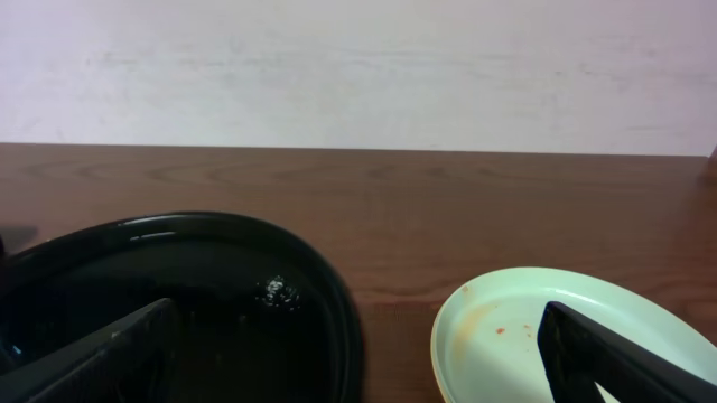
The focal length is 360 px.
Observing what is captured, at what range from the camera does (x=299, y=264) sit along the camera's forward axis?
0.34 metres

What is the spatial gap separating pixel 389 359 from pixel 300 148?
1.369ft

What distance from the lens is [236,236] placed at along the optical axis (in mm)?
382

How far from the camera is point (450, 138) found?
59.9cm

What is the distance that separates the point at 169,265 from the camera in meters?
0.35

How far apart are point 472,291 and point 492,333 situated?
3.5 cm

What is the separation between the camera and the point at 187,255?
1.202ft

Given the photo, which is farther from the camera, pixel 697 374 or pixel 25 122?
pixel 25 122

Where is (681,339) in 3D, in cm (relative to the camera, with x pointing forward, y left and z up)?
(25.1, -22.8, -9.8)

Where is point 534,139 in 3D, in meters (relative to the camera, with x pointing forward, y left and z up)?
(0.597, -0.297, 0.100)

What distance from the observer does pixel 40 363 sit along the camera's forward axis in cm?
6.2

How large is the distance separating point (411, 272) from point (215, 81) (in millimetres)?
428

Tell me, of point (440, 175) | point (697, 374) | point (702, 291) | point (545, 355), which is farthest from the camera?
point (440, 175)

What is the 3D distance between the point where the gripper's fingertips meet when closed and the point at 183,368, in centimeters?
22.3

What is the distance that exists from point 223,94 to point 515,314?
51.0 cm

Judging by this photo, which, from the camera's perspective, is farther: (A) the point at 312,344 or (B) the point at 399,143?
(B) the point at 399,143

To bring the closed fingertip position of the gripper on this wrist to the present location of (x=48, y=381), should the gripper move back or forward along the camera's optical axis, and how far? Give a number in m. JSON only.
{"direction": "back", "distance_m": 0.037}

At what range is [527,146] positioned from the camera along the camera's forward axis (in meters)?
0.60

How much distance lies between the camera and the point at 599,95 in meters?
0.56

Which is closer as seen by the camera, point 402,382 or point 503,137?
point 402,382

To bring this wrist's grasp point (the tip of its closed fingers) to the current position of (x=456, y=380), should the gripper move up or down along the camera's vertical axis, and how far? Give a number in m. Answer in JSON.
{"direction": "down", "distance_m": 0.089}

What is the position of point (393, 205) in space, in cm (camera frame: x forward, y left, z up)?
(45.9, -4.9, -0.7)

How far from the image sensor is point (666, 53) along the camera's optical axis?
52.5 centimetres

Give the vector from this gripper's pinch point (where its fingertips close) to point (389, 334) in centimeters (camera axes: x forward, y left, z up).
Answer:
(19.6, -2.8, -7.3)

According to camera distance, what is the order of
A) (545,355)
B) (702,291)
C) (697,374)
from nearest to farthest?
1. (545,355)
2. (697,374)
3. (702,291)

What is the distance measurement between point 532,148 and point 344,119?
31.8 cm

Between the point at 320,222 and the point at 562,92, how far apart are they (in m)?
0.43
